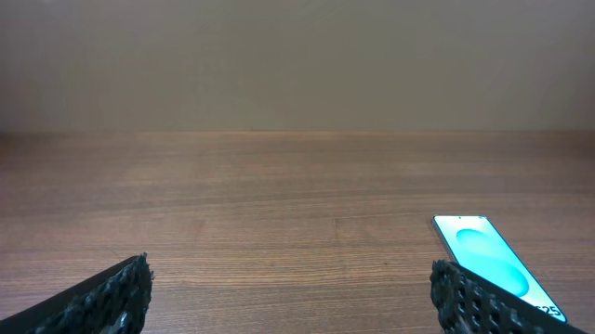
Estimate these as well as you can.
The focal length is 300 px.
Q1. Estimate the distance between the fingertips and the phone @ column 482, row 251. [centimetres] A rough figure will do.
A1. 32

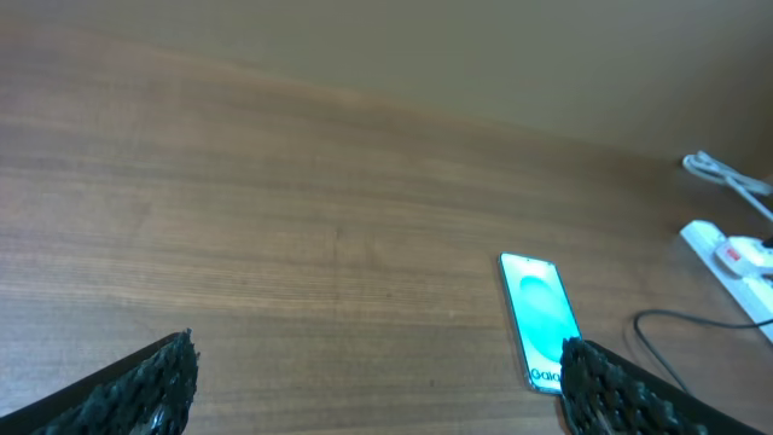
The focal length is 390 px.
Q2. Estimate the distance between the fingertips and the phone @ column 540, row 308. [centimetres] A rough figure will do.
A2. 33

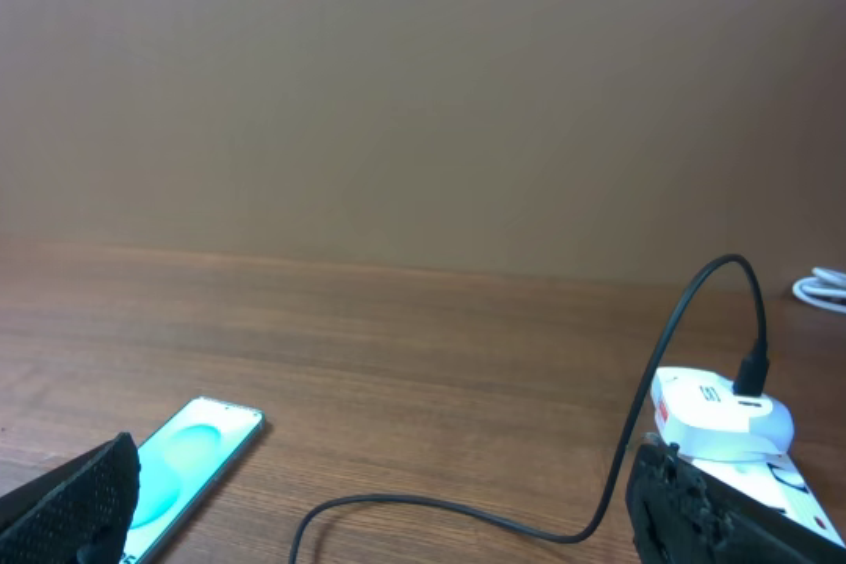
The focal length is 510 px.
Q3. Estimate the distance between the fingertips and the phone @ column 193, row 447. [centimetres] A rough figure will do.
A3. 30

